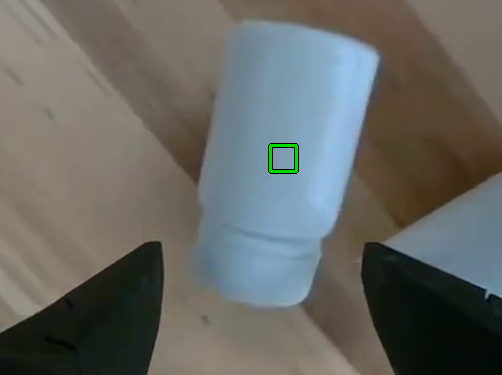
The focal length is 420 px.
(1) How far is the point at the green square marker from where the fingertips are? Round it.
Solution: Around 1in
